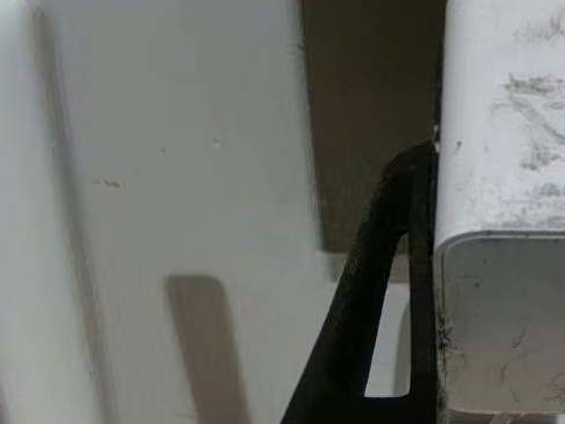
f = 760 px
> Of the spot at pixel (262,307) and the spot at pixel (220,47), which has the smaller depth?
the spot at pixel (220,47)
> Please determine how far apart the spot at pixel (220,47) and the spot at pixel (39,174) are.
about 5.7 centimeters
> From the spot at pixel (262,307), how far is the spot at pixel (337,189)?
about 4.9 centimeters
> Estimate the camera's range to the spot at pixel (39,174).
about 10.1 centimeters
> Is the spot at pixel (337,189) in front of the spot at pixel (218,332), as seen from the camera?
yes
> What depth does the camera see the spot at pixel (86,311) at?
about 11.0 centimeters
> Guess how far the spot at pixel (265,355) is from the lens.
about 19.7 centimeters
